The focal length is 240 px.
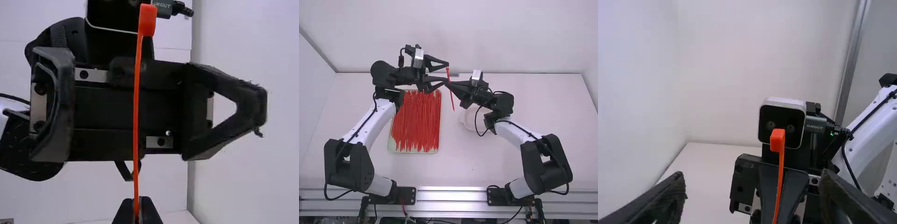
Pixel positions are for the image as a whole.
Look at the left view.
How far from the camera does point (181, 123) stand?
6.78 inches

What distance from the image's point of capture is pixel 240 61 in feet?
2.166

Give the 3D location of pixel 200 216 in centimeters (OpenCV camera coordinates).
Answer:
(18.4, 37.9, 83.9)

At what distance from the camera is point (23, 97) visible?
71.6 centimetres

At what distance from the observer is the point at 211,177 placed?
78.1 centimetres

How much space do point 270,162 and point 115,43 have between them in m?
0.516

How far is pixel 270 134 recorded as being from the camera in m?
0.559

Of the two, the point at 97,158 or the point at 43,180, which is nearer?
the point at 97,158

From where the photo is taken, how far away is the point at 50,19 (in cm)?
72.7

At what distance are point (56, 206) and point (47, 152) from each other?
75.3 cm

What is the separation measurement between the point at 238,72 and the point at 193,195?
48.6 centimetres

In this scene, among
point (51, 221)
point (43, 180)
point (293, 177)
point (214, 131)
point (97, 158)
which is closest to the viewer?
point (214, 131)

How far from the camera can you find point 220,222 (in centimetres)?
72.6

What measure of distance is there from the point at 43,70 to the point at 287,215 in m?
0.573

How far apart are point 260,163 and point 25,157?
0.543 meters

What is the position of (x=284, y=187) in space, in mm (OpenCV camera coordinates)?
(294, 164, 515)

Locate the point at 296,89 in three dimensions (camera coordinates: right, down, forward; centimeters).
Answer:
(30.2, -4.4, 49.7)

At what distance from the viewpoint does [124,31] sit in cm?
16.8

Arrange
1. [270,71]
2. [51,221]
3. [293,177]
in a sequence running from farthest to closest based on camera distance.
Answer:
[51,221], [270,71], [293,177]

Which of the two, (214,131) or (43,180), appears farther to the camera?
(43,180)

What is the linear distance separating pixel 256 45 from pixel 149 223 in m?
0.635

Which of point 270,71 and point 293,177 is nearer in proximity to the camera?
point 293,177

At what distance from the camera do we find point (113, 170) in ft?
2.659
